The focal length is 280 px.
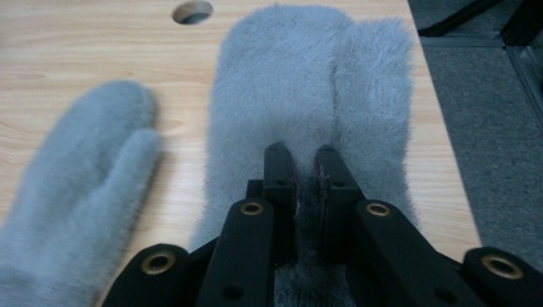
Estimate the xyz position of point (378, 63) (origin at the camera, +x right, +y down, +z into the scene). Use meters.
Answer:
(0.052, -0.043, 0.134)

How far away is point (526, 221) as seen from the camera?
769mm

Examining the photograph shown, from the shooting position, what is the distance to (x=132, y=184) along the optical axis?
20.0 centimetres

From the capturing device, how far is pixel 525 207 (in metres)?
0.789

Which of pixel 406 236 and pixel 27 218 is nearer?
pixel 406 236

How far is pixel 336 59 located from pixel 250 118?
0.168 feet

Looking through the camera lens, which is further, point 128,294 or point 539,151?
point 539,151

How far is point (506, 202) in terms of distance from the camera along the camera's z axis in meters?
0.799

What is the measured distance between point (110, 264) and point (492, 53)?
4.657ft

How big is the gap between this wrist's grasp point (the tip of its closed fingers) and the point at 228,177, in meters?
0.028

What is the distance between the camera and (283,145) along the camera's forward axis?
0.372 feet

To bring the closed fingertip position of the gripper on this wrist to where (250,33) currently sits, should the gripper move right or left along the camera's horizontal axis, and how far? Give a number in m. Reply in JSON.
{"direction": "left", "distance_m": 0.020}

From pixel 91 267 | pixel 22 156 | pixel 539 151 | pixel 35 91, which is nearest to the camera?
pixel 91 267

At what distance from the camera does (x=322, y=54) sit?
0.449 feet

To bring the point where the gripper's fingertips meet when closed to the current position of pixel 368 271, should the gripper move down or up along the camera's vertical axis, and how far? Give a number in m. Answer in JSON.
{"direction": "down", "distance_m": 0.021}

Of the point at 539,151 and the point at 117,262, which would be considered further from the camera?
the point at 539,151

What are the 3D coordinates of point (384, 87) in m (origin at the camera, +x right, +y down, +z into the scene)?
(0.053, -0.031, 0.129)

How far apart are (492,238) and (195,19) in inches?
35.50

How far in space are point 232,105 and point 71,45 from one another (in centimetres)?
29.9

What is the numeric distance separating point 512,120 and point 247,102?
3.798ft

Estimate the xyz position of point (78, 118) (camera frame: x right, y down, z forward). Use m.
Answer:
(-0.158, -0.029, 0.228)

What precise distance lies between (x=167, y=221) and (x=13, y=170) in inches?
5.99

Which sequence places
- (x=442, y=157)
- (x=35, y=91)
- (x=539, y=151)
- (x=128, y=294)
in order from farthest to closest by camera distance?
(x=539, y=151) → (x=35, y=91) → (x=442, y=157) → (x=128, y=294)

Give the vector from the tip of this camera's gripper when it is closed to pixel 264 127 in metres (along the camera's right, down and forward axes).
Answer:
(-0.012, -0.018, 0.012)

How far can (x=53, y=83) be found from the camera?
0.288 metres

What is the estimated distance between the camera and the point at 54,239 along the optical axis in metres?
0.178

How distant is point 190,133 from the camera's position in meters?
0.243
